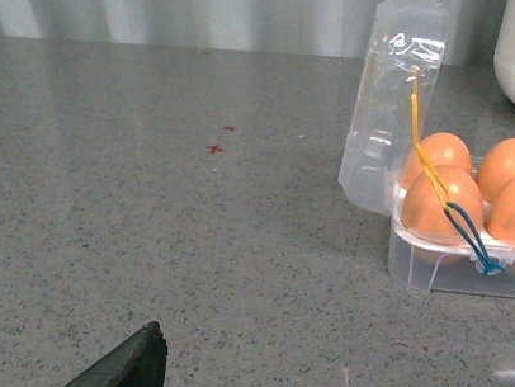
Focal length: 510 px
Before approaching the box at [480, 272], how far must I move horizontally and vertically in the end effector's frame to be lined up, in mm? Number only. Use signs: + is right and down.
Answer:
+69, +75
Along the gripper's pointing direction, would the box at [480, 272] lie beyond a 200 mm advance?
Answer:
no
